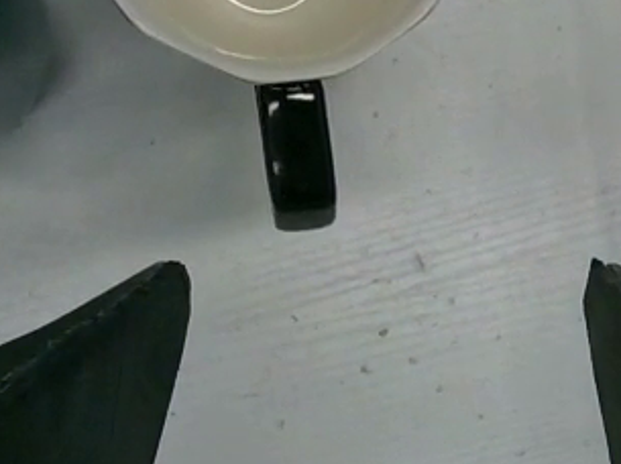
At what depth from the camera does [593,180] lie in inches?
11.58

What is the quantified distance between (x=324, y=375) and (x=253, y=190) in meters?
0.07

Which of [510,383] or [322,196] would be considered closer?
[322,196]

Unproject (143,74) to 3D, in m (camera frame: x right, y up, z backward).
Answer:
(-0.056, 0.054, -0.277)

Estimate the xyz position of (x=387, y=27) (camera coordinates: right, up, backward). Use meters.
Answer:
(0.017, 0.045, -0.174)

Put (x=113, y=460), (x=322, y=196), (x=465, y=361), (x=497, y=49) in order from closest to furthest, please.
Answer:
(x=113, y=460) < (x=322, y=196) < (x=497, y=49) < (x=465, y=361)

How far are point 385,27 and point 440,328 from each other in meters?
0.15

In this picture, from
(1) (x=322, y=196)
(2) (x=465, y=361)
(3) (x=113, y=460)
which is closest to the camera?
(3) (x=113, y=460)

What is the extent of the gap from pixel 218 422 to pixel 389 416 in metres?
0.06

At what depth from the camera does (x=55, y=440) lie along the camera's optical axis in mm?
108

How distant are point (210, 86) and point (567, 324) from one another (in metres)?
0.16

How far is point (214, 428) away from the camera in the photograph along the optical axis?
301mm

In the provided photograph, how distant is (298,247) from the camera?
291mm

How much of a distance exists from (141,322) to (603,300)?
7.7cm

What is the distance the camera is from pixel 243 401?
0.30 meters

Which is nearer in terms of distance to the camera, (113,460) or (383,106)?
(113,460)

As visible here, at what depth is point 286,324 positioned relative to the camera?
0.30 metres

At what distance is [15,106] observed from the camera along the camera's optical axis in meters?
0.28

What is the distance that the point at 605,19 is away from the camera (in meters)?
0.28

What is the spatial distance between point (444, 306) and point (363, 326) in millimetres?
32

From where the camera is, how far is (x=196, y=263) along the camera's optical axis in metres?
0.29

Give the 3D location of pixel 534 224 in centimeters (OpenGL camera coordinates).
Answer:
(8.5, 0.3, -29.5)
